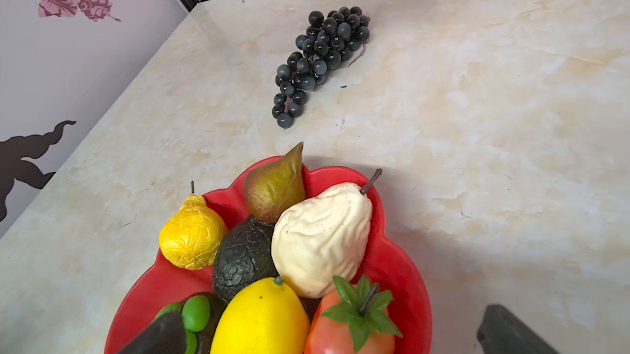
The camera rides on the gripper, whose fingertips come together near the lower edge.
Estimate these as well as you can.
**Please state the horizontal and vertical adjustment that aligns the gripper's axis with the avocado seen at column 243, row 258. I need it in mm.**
Go 72 mm left and 89 mm down.

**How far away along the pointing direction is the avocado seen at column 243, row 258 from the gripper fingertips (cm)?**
Around 11.7 cm forward.

